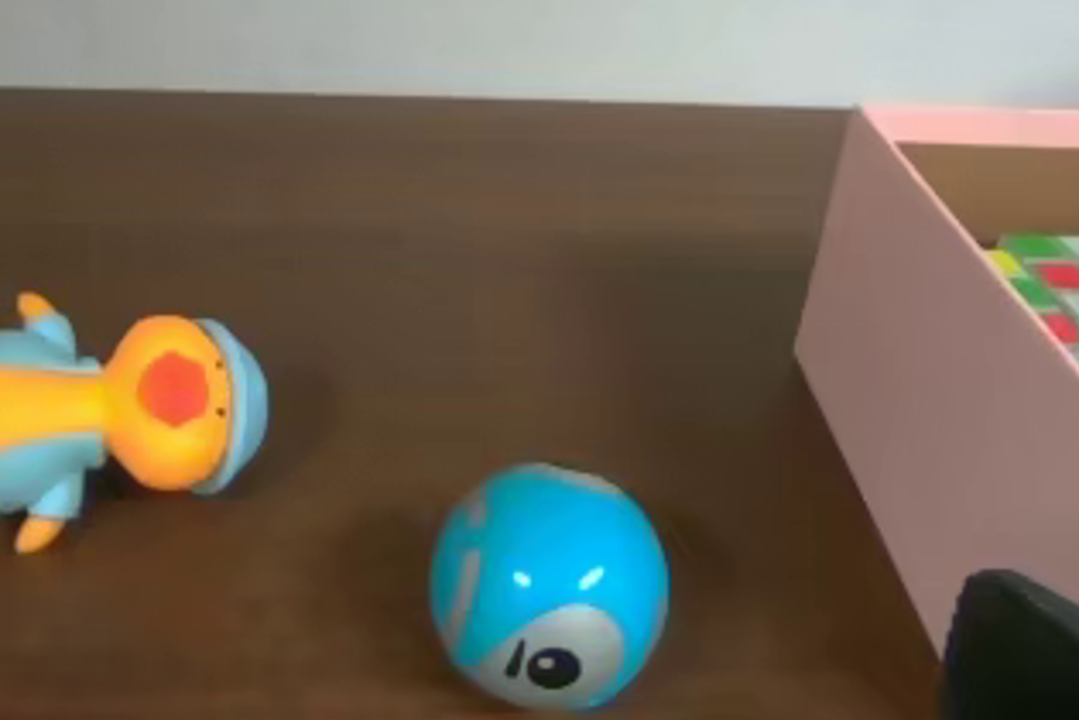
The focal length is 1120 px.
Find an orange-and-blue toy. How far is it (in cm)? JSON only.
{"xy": [25, 409], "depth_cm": 31.2}
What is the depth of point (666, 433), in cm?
38.0
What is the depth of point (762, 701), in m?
0.289
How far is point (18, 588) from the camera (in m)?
0.314
